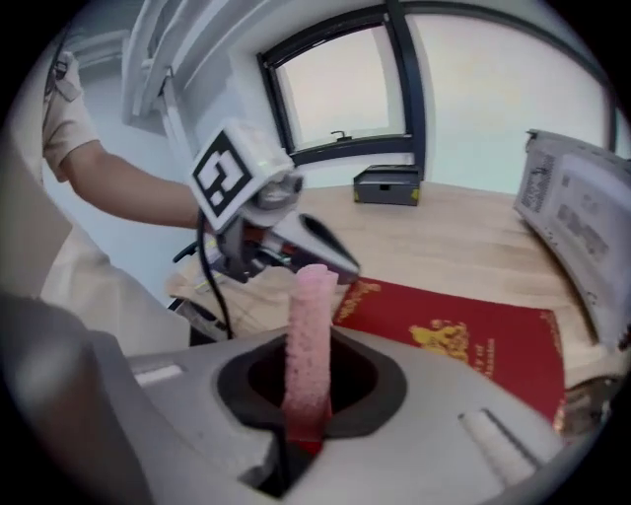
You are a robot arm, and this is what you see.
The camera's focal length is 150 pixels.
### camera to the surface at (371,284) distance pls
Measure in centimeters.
16.1 centimeters

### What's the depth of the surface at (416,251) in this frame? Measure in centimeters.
24.7 centimeters

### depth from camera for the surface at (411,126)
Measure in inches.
23.2 inches

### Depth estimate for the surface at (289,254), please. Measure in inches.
5.4 inches

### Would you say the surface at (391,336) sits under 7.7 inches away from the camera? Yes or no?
Yes

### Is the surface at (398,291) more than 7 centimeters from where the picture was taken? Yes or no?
Yes

